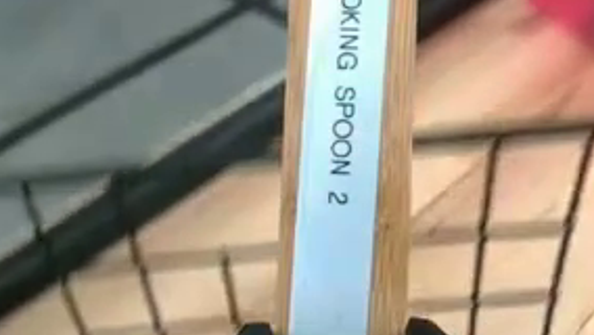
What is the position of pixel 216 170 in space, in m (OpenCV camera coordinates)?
(-0.043, 0.002, 0.366)

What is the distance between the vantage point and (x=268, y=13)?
7.080 ft

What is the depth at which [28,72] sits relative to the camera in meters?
2.055

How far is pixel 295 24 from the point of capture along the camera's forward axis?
0.345ft

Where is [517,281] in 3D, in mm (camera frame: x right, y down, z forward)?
(98, 51, 297)

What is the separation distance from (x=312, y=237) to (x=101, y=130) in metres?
1.802

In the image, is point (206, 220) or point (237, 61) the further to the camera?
point (237, 61)

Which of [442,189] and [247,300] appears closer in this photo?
[247,300]

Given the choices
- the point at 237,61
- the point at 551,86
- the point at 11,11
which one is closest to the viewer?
the point at 551,86

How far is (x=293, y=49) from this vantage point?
0.344 ft

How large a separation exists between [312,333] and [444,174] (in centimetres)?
26.8

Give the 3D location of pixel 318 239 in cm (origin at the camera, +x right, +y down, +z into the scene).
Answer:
(0.3, 1.1, 9.8)

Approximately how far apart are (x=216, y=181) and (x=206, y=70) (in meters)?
1.640

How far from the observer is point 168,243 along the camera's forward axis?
339 mm

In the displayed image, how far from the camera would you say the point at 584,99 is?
384 mm

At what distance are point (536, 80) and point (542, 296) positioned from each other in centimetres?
15.8

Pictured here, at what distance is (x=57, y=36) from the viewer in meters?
2.191

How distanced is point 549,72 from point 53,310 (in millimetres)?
304

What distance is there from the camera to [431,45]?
439 millimetres

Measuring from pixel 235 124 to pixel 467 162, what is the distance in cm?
12.6

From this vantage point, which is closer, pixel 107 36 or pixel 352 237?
pixel 352 237

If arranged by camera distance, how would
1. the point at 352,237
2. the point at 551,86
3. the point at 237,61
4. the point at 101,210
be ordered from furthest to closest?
the point at 237,61
the point at 551,86
the point at 101,210
the point at 352,237

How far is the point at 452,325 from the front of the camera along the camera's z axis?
0.283m
